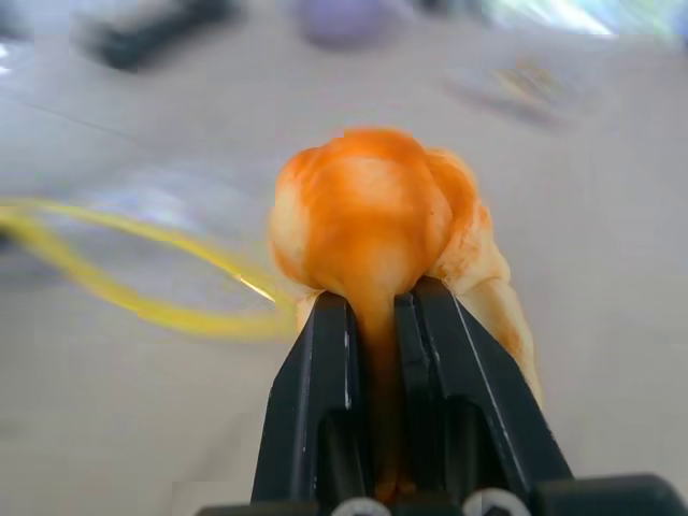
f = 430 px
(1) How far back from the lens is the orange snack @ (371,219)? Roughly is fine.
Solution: The z-distance from the camera to the orange snack @ (371,219) is 8 centimeters.
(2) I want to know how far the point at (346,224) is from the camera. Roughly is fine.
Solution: The point at (346,224) is at a depth of 8 centimeters.
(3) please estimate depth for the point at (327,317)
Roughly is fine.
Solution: Seen from the camera, the point at (327,317) lies at a depth of 7 centimeters.
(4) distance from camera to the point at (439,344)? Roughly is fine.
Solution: In this image, the depth of the point at (439,344) is roughly 7 centimeters.
